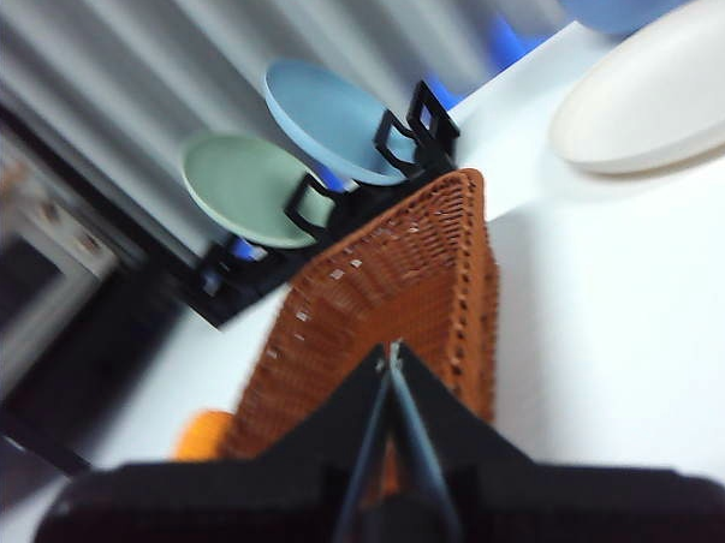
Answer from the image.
By how much, and which way, is the white plate at 670,87 off to the side of the gripper?

Right by 205 millimetres.

How far do you have to raise or lower the gripper, in its own frame, to point straight at the white plate at 670,87?

Up by 41 millimetres.

how far forward along the gripper's pointing direction is the white plate at 670,87 relative to the finger tips

313 millimetres.

What's the distance from my viewpoint to the basket at 393,292?

440 millimetres.

